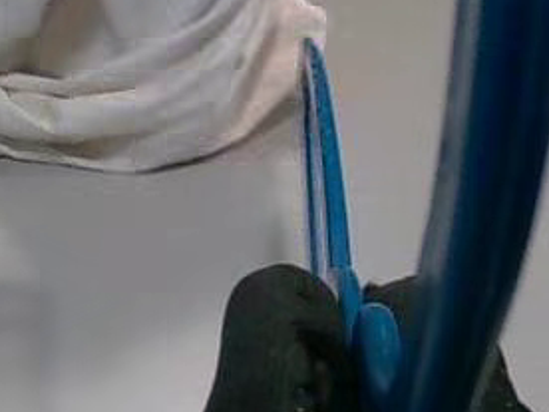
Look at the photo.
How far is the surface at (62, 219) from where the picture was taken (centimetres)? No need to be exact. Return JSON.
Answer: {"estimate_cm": 35}
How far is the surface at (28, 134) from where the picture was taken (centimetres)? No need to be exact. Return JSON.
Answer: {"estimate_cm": 36}
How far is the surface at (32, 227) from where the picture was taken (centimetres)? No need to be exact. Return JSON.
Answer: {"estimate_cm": 34}
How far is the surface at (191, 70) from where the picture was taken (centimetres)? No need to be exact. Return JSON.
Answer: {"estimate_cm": 37}
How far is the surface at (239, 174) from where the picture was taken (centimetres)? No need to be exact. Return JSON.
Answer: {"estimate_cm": 38}
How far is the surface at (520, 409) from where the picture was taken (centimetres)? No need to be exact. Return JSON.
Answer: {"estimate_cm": 7}
